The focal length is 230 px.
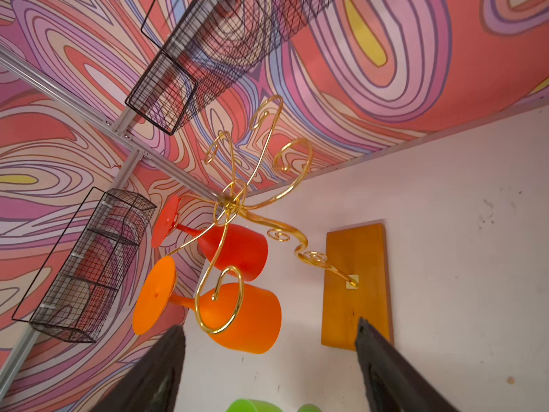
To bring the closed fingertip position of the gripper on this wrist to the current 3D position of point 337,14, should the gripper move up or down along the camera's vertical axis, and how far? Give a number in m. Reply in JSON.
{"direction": "up", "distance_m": 0.351}

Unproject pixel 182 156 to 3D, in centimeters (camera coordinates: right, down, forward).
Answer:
(-33.9, -17.1, 83.2)

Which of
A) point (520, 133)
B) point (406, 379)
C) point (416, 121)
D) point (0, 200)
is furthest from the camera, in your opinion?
point (0, 200)

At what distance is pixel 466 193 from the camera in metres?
0.406

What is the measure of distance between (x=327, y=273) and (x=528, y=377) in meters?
0.282

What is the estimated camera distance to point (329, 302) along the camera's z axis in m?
0.455

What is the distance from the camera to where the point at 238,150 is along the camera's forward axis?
2.411ft

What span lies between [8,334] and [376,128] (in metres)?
0.995

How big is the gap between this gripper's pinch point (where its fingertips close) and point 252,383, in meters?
0.519

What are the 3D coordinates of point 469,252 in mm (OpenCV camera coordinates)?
(299, 67, 366)

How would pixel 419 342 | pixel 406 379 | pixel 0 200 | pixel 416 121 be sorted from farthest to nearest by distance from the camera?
pixel 0 200, pixel 416 121, pixel 419 342, pixel 406 379

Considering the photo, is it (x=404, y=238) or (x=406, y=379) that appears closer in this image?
(x=406, y=379)

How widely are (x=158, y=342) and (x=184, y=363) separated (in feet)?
2.503

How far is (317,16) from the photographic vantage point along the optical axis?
39.8 centimetres

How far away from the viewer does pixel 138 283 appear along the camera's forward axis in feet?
2.480

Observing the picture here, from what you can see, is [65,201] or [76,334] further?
[65,201]

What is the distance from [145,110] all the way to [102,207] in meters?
0.310

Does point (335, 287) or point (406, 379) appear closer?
point (406, 379)

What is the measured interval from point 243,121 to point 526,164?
565mm

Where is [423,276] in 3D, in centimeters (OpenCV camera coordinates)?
(24.5, 10.9, 39.0)

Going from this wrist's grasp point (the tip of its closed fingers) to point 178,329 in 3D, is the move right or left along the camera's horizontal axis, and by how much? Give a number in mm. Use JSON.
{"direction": "left", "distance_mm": 33}

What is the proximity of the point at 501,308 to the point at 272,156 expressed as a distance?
572 millimetres

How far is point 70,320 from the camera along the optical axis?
60.1 cm

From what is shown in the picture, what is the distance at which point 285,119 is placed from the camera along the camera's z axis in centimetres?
59.2

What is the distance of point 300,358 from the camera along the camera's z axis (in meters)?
0.460

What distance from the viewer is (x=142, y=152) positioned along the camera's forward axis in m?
0.807

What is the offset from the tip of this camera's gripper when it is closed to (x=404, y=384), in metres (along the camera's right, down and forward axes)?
(0.040, -0.005, -0.030)
